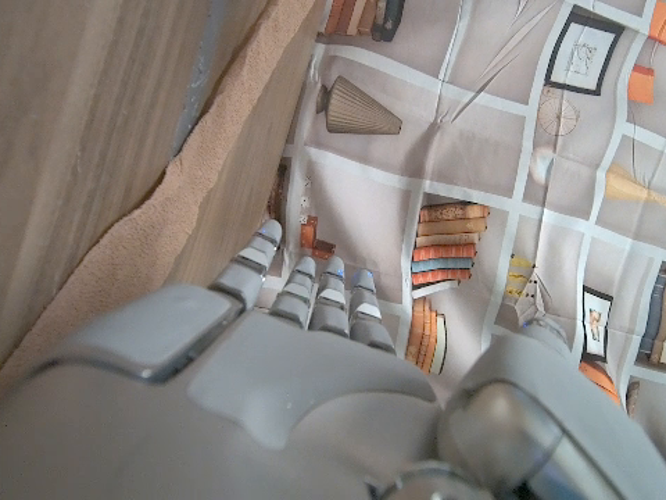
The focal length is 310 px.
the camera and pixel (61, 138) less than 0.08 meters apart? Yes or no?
No.
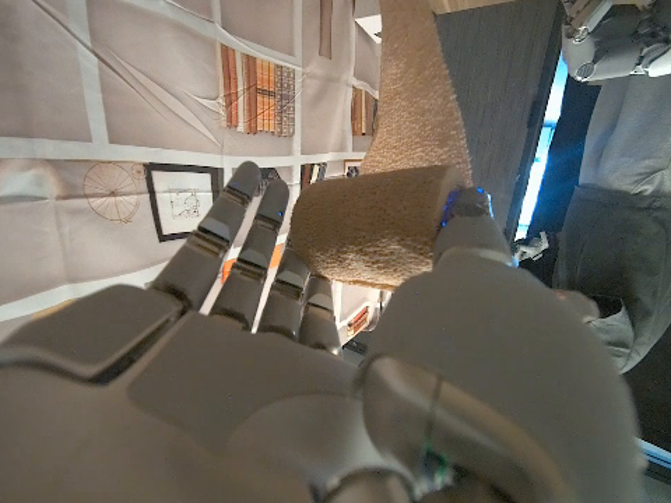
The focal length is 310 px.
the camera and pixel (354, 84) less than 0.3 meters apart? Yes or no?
No.
